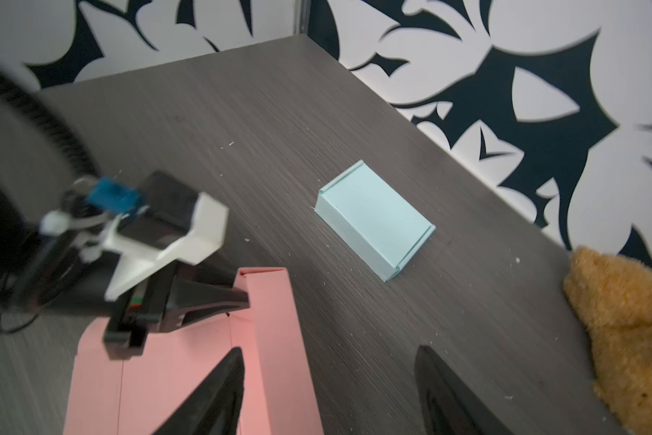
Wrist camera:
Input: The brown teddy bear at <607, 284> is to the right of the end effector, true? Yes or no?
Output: yes
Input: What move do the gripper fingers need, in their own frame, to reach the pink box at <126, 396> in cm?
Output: left 19.4, then down 15.8, then forward 7.7
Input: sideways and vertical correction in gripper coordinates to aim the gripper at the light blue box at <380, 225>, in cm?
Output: right 7.2, then down 7.5
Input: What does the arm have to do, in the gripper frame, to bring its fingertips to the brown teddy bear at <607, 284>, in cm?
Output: right 37.1, then down 13.1, then forward 18.8
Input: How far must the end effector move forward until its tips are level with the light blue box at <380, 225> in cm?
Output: 24.3
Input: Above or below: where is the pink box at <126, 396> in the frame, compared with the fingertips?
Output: below
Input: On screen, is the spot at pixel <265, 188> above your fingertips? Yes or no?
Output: yes
